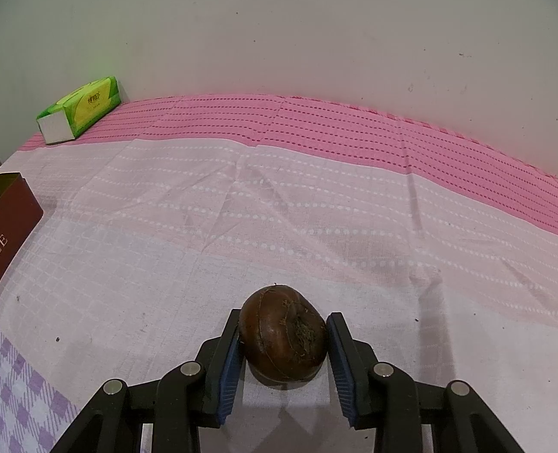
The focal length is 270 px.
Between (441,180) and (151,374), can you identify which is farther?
(441,180)

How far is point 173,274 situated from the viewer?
5.58 inches

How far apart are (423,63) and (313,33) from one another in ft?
0.475

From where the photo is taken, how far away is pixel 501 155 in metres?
0.269

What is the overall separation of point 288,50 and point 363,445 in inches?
15.40

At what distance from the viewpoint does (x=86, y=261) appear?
0.146 metres

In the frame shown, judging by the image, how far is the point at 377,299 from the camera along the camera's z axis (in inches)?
5.13

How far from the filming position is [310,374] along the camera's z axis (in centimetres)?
9.1

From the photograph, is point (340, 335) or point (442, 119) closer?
point (340, 335)

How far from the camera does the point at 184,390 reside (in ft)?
0.201

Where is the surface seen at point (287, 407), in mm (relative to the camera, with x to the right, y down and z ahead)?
(3, 77, 94)

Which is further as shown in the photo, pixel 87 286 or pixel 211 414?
pixel 87 286

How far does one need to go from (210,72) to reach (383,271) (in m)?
0.358

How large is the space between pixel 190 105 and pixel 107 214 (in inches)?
8.69

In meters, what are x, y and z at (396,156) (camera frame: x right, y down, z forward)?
(0.116, -0.072, 0.239)

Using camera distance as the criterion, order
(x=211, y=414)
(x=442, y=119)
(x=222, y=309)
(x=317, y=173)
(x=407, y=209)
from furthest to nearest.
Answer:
1. (x=442, y=119)
2. (x=317, y=173)
3. (x=407, y=209)
4. (x=222, y=309)
5. (x=211, y=414)

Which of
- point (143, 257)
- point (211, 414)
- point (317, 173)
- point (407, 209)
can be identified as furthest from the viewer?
point (317, 173)

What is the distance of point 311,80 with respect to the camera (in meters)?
0.317

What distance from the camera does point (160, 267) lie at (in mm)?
145

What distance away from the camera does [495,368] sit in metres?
0.095

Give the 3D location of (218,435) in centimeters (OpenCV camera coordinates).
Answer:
(-2.7, 8.7, 8.4)

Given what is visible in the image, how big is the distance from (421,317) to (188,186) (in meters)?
0.184

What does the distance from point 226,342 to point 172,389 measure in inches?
1.15
